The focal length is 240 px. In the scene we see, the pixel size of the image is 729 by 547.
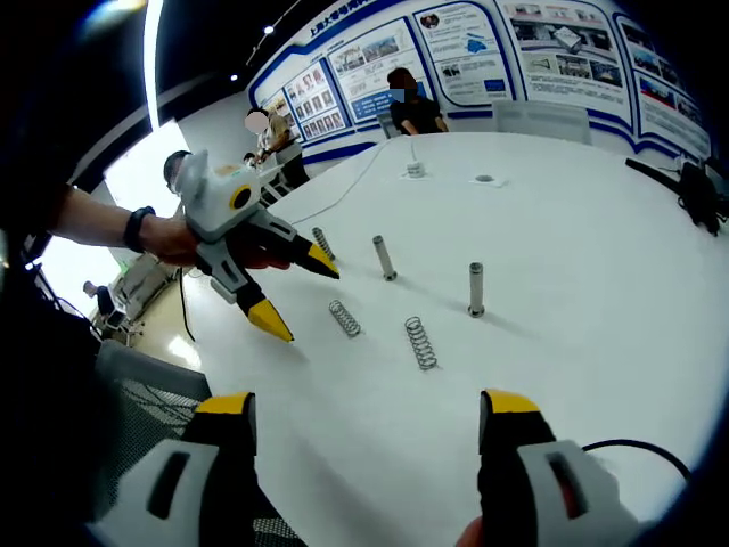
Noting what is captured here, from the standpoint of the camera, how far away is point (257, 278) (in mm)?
414

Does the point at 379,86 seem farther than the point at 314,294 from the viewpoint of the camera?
Yes

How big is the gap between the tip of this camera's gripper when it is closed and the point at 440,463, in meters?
0.082

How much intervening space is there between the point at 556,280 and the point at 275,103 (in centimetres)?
455.2

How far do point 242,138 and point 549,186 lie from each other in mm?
5053

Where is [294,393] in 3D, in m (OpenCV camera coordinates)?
(-0.074, 0.111, 0.213)

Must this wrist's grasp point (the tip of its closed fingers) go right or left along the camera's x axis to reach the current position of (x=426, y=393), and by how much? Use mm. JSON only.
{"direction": "right", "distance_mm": 43}

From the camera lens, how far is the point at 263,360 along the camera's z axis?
258mm

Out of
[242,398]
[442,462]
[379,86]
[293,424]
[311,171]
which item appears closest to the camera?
[242,398]

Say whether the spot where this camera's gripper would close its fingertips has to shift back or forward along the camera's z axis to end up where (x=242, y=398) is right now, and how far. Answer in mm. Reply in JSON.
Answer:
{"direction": "back", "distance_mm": 31}

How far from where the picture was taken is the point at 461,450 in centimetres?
13.2

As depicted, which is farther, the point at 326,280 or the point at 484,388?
the point at 326,280

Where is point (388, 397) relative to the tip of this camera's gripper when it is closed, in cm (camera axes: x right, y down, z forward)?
(1.3, 3.4, 5.9)

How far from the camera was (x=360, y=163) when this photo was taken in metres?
0.828

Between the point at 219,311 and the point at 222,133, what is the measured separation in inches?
189.12

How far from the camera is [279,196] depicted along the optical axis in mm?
2074

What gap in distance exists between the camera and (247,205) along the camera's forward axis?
210mm

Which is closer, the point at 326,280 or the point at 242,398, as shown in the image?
the point at 242,398

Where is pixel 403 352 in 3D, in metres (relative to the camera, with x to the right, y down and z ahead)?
(0.032, 0.064, 0.213)

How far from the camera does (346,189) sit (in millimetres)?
624

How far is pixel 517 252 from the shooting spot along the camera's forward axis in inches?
10.04

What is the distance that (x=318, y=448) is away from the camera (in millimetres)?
164

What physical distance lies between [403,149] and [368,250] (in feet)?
2.156

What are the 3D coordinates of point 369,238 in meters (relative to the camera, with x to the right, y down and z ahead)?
(0.001, -0.071, 0.383)

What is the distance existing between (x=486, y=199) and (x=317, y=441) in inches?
16.65

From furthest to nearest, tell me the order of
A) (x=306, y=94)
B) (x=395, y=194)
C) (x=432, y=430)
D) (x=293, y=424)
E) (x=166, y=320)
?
(x=306, y=94) → (x=166, y=320) → (x=395, y=194) → (x=293, y=424) → (x=432, y=430)

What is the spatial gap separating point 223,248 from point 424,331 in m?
0.211
